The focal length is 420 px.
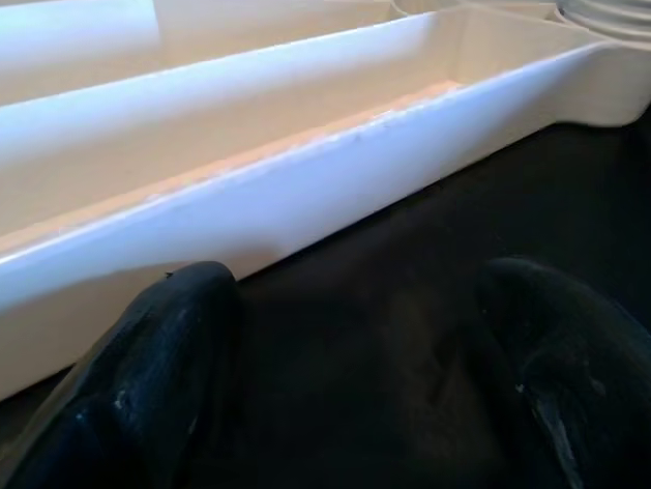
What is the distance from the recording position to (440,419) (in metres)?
0.097

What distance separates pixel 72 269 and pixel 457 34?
0.235m

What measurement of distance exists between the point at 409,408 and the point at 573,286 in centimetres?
4.6

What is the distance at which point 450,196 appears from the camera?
163 millimetres

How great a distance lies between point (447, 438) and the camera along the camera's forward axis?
0.309 ft

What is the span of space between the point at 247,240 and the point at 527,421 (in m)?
0.076

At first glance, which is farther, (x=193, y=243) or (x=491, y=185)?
(x=491, y=185)

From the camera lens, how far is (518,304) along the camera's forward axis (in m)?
0.083

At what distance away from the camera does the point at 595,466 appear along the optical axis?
65mm

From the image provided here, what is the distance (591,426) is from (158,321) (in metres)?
0.070

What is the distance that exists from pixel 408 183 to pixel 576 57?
0.096m

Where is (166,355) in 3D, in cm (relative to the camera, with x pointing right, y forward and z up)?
(-2.5, 6.6, -1.8)

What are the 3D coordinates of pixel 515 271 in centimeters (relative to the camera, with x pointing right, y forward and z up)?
(4.0, 8.7, -0.6)

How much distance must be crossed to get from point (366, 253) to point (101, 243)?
8.0 cm

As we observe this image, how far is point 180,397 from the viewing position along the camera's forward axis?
0.069 meters

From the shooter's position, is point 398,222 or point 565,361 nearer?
point 565,361

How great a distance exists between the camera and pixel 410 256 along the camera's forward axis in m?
0.138

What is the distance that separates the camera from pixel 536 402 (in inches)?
2.95

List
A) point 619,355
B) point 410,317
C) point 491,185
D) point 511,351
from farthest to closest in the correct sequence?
point 491,185, point 410,317, point 511,351, point 619,355

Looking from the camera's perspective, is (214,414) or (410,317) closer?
(214,414)

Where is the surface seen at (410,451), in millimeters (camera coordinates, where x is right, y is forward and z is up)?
(19, 92, -45)

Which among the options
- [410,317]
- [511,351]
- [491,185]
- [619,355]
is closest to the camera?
[619,355]

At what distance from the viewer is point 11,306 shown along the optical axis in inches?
3.06
